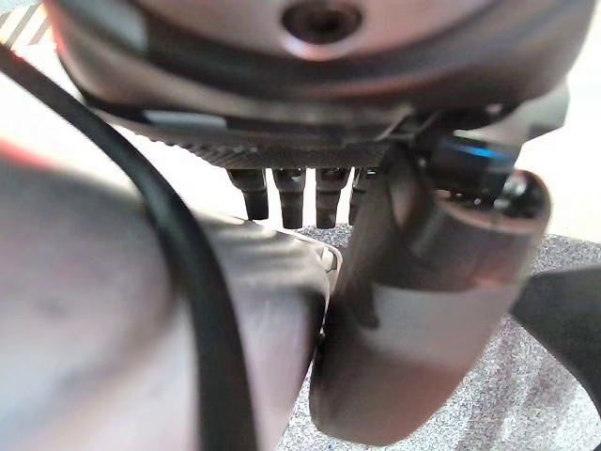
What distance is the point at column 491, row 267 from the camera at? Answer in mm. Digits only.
77
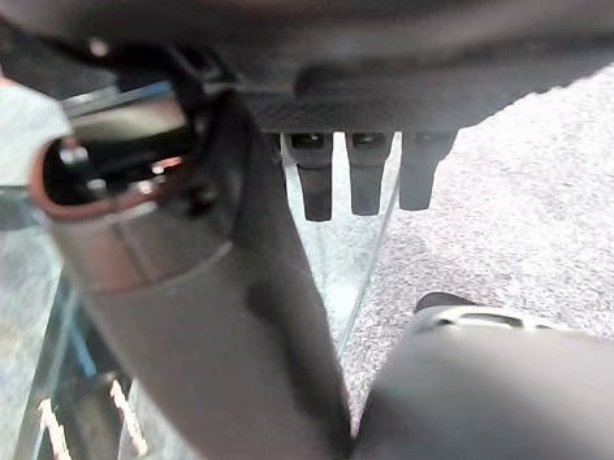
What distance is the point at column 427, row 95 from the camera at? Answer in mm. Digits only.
64
